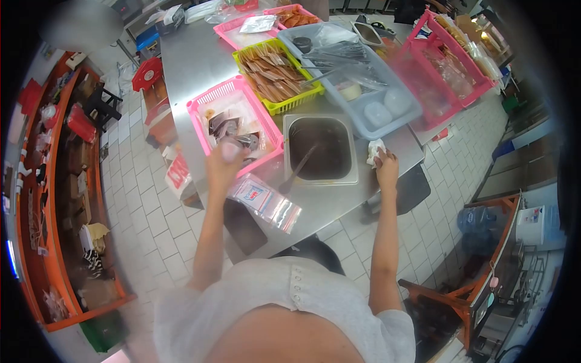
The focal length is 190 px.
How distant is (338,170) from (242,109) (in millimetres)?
335

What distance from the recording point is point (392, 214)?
15.94 inches

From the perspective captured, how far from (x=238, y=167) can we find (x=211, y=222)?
0.404 ft

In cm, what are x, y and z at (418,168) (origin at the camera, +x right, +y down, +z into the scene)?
(73.6, -10.6, 85.1)

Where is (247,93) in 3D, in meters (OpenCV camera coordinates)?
(-0.120, -0.282, 0.502)

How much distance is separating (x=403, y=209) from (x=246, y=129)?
0.85 m

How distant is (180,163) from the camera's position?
0.70 metres

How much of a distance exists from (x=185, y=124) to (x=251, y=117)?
216 mm

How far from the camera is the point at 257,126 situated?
1.680 feet

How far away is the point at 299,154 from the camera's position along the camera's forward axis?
47.3 centimetres

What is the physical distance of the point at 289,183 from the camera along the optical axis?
1.274 feet

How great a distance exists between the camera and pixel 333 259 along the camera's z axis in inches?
21.96

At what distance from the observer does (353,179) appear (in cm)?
38.8

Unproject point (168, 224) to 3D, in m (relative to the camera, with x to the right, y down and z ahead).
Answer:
(-0.899, 0.278, 1.181)

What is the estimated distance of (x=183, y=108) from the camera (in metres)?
0.51

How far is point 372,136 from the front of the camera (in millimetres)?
422

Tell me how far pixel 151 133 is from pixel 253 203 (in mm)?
658

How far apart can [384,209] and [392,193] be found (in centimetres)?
4.7
